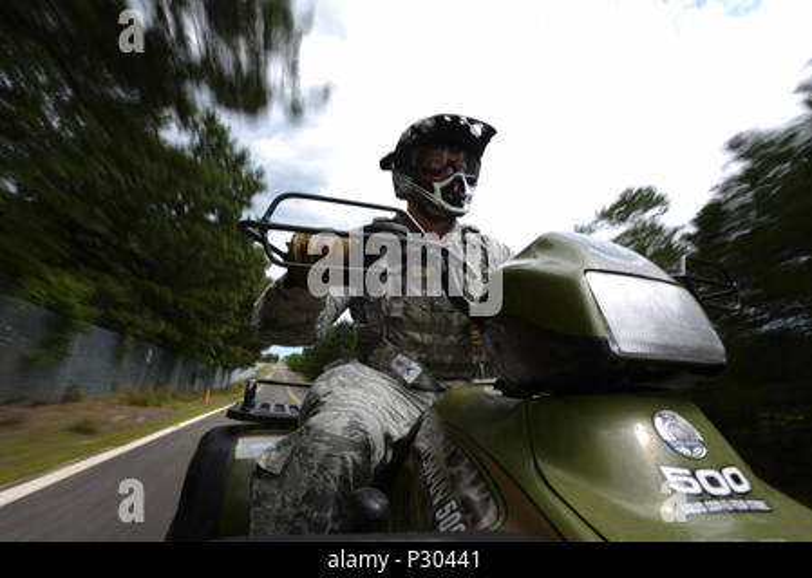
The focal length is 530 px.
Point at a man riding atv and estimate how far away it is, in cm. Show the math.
Location: (384, 345)
Edges: (290, 533), (471, 118)
Span in the image = √((471 − 290)² + (533 − 118)²) = 453 px
True span ≈ 128.4 cm
Distance = focal length × true span ÷ span in the image = 530 × 128.4 ÷ 453 = 150.2 cm
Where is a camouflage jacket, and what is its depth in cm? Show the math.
Location: (391, 320)
Edges: (259, 329), (465, 316)
Span in the image = √((465 − 259)² + (329 − 316)²) = 206 px
True span ≈ 61.8 cm
Distance = focal length × true span ÷ span in the image = 530 × 61.8 ÷ 206 = 159.0 cm
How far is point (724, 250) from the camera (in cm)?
192.7
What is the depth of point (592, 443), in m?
0.824
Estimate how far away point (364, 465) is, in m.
1.145
